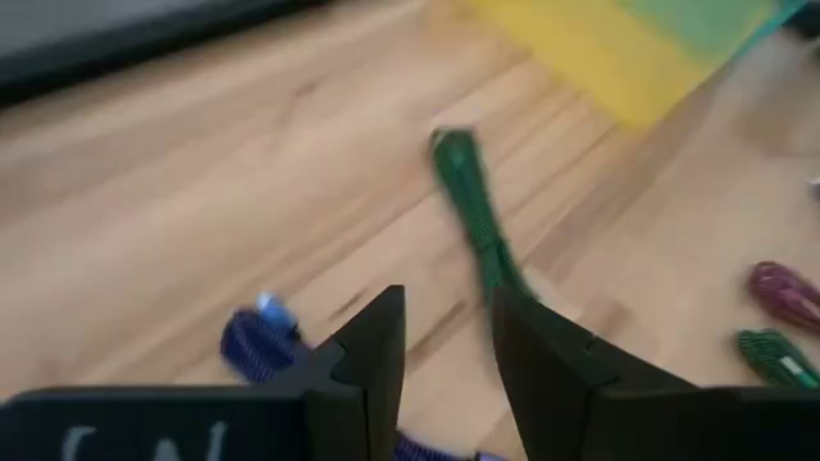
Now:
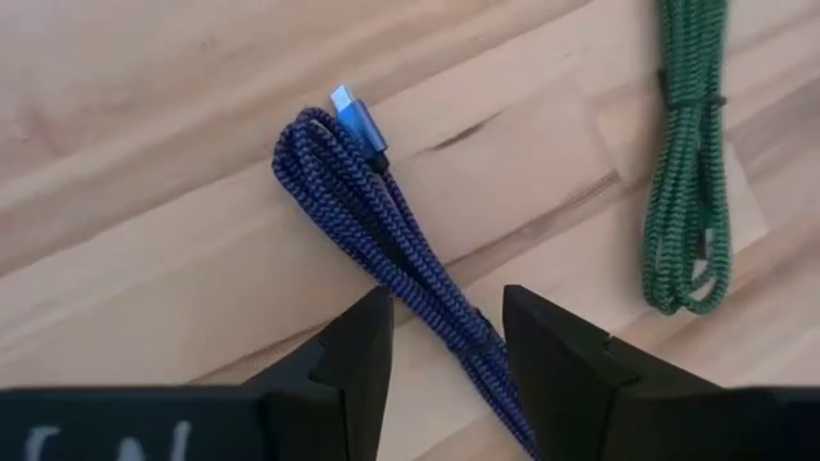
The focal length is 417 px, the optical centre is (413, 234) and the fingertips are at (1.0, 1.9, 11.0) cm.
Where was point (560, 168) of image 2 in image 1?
[423, 308]
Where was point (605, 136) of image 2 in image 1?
[446, 282]
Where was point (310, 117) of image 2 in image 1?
[243, 316]
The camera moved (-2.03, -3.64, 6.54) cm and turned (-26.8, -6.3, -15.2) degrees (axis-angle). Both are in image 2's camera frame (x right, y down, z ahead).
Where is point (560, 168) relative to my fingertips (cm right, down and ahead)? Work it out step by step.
Same point in image 1: (423, 308)
Lens distortion: small
Corrected for the turn = (423, 308) rotated by (26.8, 6.3, 15.2) degrees = (477, 117)
Parallax in x = 477 - 560 = -83 px
Pixels from centre = 477 - 413 = 64 px
Depth = (focal length * move right - pixels from centre * move ahead) / parallax = (417 * (-2.03) - 64 * 6.54) / (-83) = (-846.51 - 418.56) / (-83) = -1265.07 / (-83) = 15.2 cm
Right of the camera = (x - centre x) * depth / focal length = (560 - 413) * 15.2 / 417 = 5.4 cm
Down from the camera = (y - centre y) * depth / focal length = (168 - 234) * 15.2 / 417 = -2.4 cm
From the fingertips = (right, down, depth) - fingertips = (5.4, -2.4, 15.2) - (1.0, 1.9, 11.0) = (4.4, -4.3, 4.2) cm
If I closed now, would that point be between the fingertips? no
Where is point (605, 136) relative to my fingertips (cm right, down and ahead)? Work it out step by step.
Same point in image 1: (446, 282)
Lens distortion: small
Corrected for the turn = (446, 282) rotated by (26.8, 6.3, 15.2) degrees = (509, 96)
Parallax in x = 509 - 605 = -96 px
Pixels from centre = 509 - 413 = 96 px
Depth = (focal length * move right - pixels from centre * move ahead) / parallax = (417 * (-2.03) - 96 * 6.54) / (-96) = (-846.51 - 627.84) / (-96) = -1474.35 / (-96) = 15.4 cm
Right of the camera = (x - centre x) * depth / focal length = (605 - 413) * 15.4 / 417 = 7.1 cm
Down from the camera = (y - centre y) * depth / focal length = (136 - 234) * 15.4 / 417 = -3.6 cm
From the fingertips = (right, down, depth) - fingertips = (7.1, -3.6, 15.4) - (1.0, 1.9, 11.0) = (6.1, -5.5, 4.4) cm
If I closed now, would that point be between the fingertips? no
